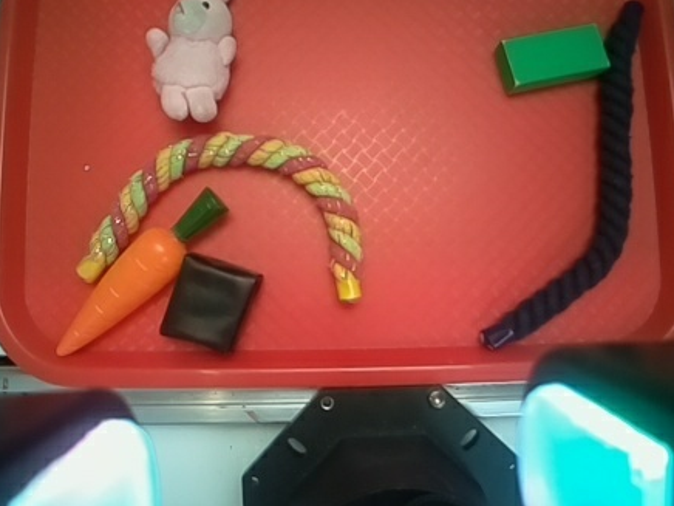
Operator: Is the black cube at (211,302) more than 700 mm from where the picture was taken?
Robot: nope
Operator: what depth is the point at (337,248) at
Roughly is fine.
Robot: approx. 285 mm
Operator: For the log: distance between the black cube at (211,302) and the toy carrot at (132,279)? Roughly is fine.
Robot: approx. 46 mm
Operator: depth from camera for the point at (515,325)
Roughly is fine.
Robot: approx. 283 mm
